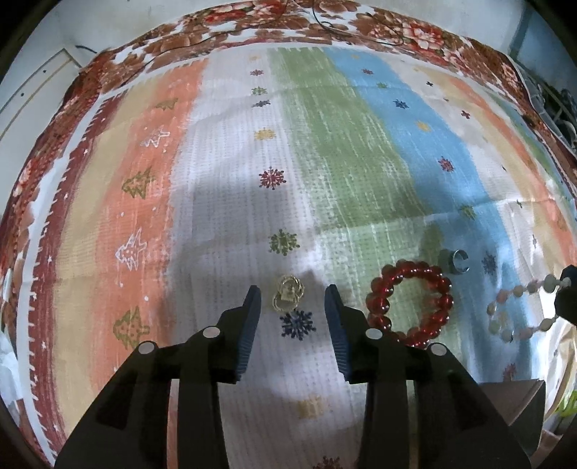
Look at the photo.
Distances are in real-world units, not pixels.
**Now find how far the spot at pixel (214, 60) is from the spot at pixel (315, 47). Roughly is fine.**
Somewhere around 0.20 m.

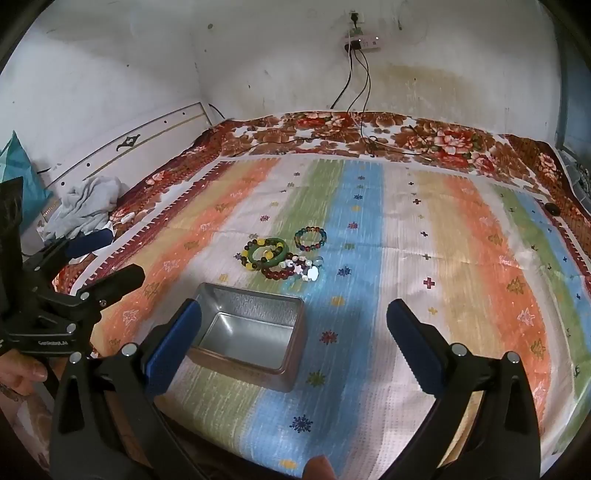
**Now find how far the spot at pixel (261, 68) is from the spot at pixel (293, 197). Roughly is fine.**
Somewhere around 0.94 m.

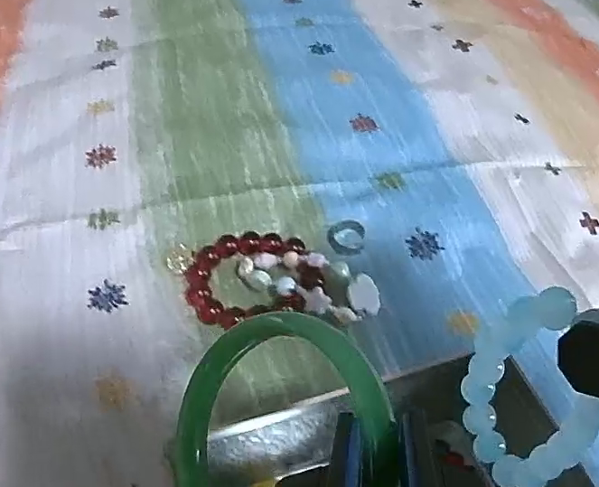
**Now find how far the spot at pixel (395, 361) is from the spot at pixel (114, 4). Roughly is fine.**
Somewhere around 0.45 m.

